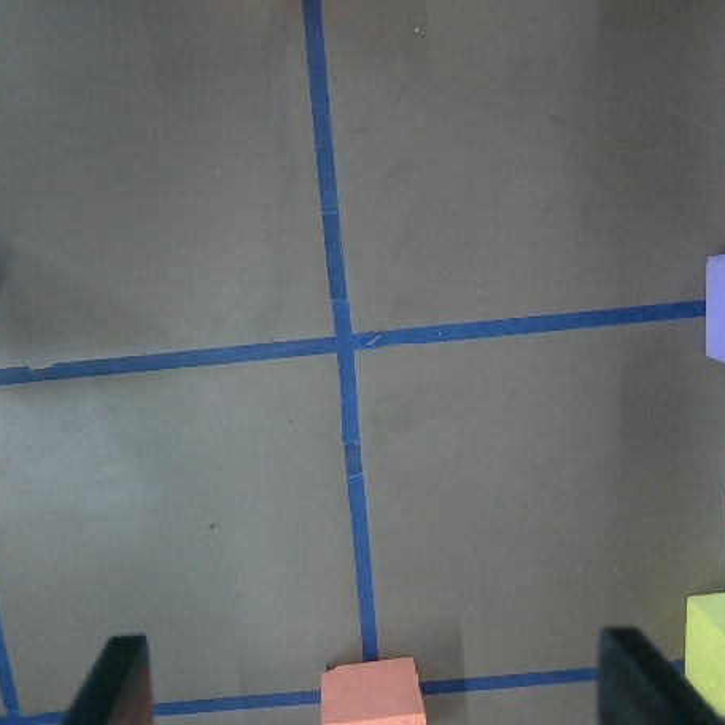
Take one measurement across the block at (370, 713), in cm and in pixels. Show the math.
True size ~ 6.0 cm
Opposite edges: (321, 718), (423, 709)
Apparent size = sqrt((423 - 321)**2 + (718 - 709)**2) = 102 px
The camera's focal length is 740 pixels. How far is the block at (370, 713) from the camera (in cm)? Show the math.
Depth = focal length * true size / apparent size = 740 * 6.0 / 102 = 43.5 cm
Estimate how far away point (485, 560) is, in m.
0.471
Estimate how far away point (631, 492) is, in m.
0.459
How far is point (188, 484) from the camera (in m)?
0.460
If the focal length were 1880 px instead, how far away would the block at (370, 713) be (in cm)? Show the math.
Depth = focal length * true size / apparent size = 1880 * 6.0 / 102 = 110.6 cm
